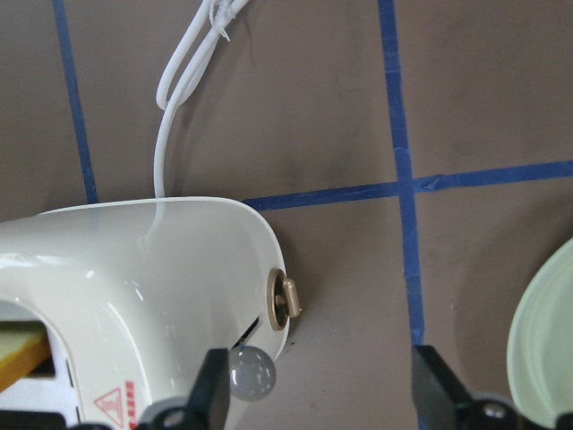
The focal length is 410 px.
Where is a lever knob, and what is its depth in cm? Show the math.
Position in the image: (251, 374)
Endpoints: (252, 346), (252, 400)
Size in the image = 400 − 346 = 54 px
Real size ≈ 2.2 cm
Depth = focal length × real size / size in the image = 410 × 2.2 / 54 = 16.7 cm
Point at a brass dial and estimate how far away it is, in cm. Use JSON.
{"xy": [286, 300], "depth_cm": 27.2}
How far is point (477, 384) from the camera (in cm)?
28.9
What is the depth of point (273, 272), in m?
0.271
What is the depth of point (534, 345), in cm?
26.8
